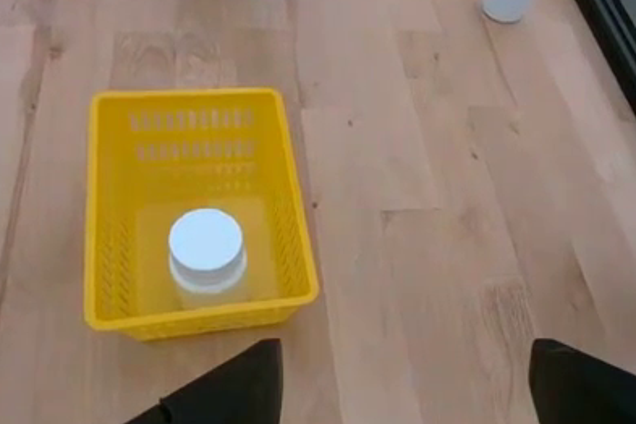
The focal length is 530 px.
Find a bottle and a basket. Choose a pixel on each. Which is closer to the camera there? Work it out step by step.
Bottle: at (206, 237), depth ≈ 25.7 cm
Basket: at (191, 151), depth ≈ 34.5 cm
Compare the depths: 25.7 < 34.5
Closer: bottle
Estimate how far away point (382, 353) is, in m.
0.323
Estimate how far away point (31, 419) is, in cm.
27.3
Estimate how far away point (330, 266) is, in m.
0.345
